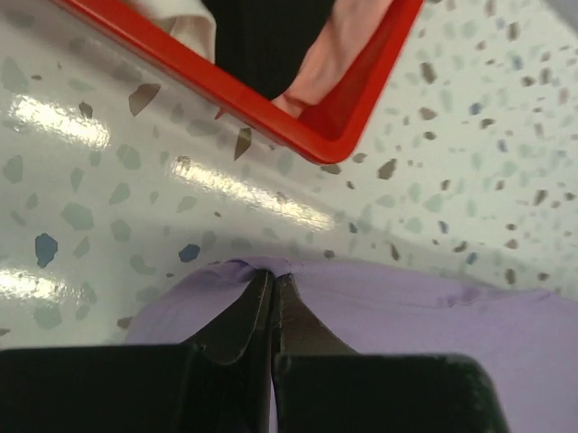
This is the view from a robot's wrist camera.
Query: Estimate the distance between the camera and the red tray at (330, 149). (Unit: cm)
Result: around 20.6 cm
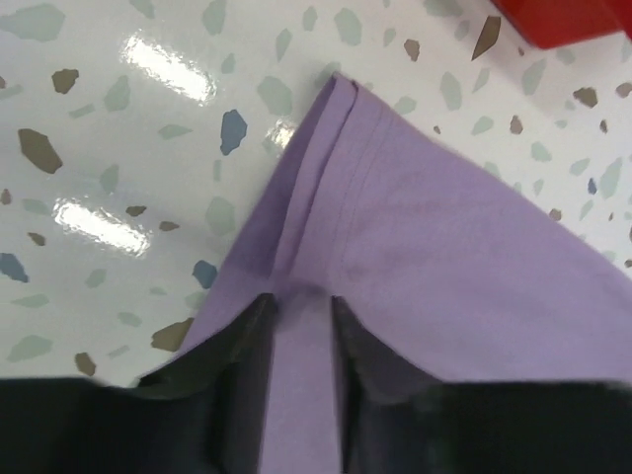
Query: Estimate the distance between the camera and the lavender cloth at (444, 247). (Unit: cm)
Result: around 22.1 cm
